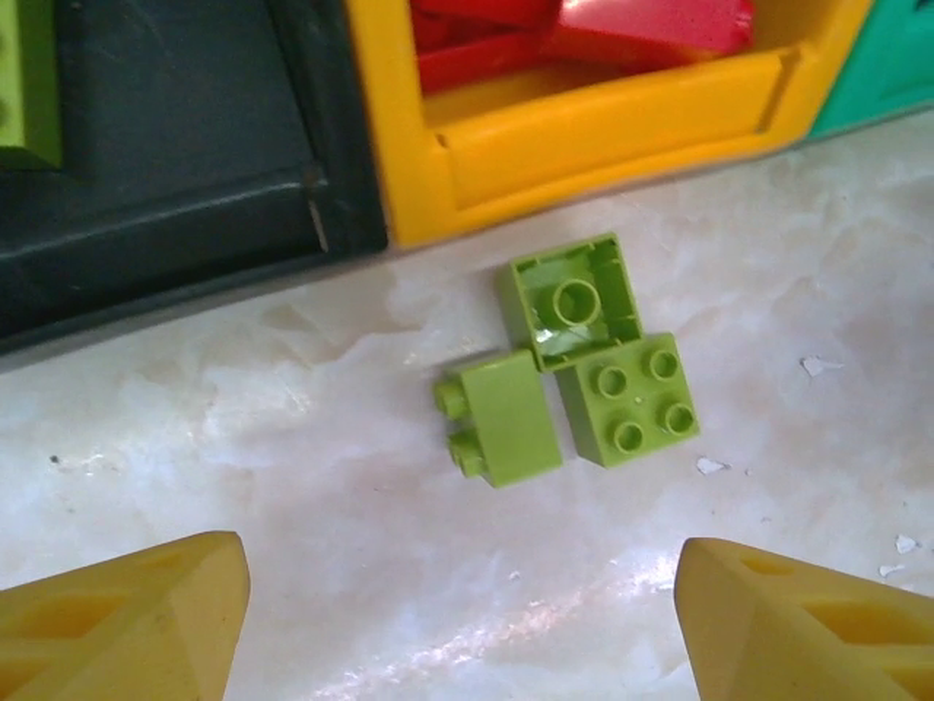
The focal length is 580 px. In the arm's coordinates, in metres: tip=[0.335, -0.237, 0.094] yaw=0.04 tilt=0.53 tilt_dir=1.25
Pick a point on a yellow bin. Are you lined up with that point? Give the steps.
Yellow bin: pixel (482, 154)
Going straight down, the gripper lands at: (406, 480)
Gap right in the picture ≈ 0.011 m
Gap up in the picture ≈ 0.082 m
Picture right, in the arm's axes = (cos(yaw), sin(yaw)) = (cos(0.04), sin(0.04)) = (0.999, 0.040)
Picture up, in the arm's axes = (-sin(yaw), cos(yaw)) = (-0.040, 0.999)
Move = gap right · picture right + gap up · picture up = 0.011 · (0.999, 0.040) + 0.082 · (-0.040, 0.999) = (0.008, 0.082) m
New position = tip + move = (0.335, -0.237) + (0.008, 0.082) = (0.343, -0.155) m
Distance to move = √(0.008² + 0.082²) = 0.082 m
Lined up (within 0.02 m)? 0.082 ≥ 0.02, so no
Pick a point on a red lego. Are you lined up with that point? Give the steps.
Red lego: pixel (639, 35)
Going straight down, the gripper lands at: (406, 480)
Gap right in the picture ≈ 0.042 m
Gap up in the picture ≈ 0.104 m
Picture right, in the arm's axes = (cos(yaw), sin(yaw)) = (cos(0.04), sin(0.04)) = (0.999, 0.040)
Picture up, in the arm's axes = (-sin(yaw), cos(yaw)) = (-0.040, 0.999)
Move = gap right · picture right + gap up · picture up = 0.042 · (0.999, 0.040) + 0.104 · (-0.040, 0.999) = (0.038, 0.106) m
New position = tip + move = (0.335, -0.237) + (0.038, 0.106) = (0.373, -0.131) m
Distance to move = √(0.038² + 0.106²) = 0.113 m
Lined up (within 0.02 m)? 0.113 ≥ 0.02, so no
